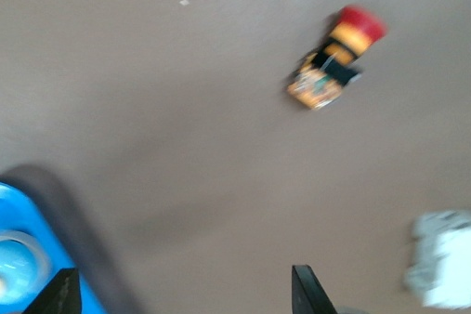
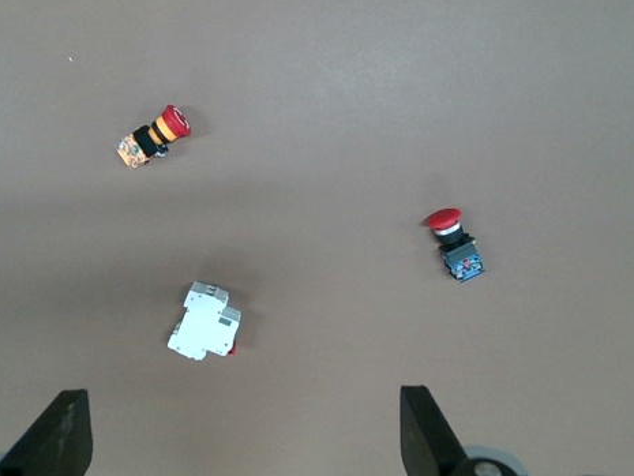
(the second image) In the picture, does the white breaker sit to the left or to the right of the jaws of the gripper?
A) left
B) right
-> A
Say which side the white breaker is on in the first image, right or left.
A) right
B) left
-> A
